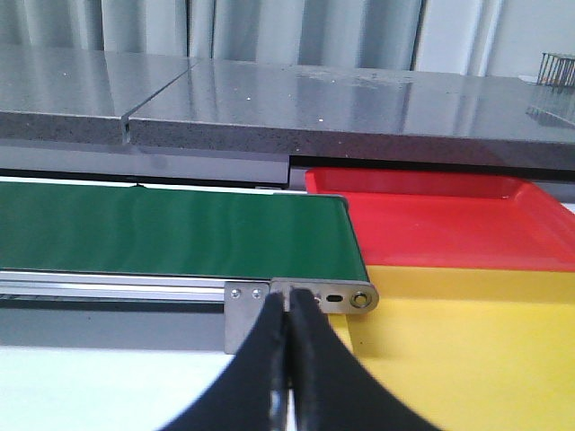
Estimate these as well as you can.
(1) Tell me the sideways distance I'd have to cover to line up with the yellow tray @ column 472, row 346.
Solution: Right by 15 centimetres.
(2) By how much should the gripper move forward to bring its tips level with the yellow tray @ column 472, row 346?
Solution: 21 centimetres.
